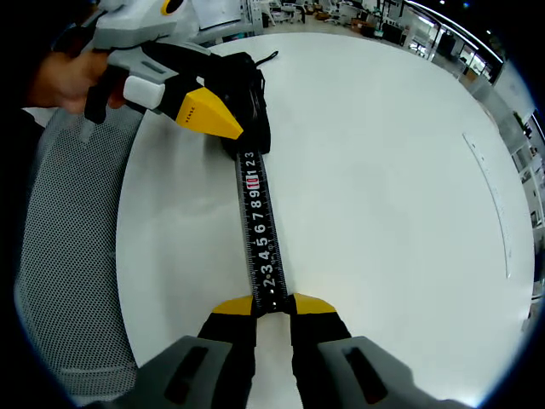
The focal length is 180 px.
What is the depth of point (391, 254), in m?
0.127
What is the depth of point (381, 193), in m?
0.145
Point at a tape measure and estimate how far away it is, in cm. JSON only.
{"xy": [266, 270], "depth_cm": 11.7}
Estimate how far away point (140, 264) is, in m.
0.137
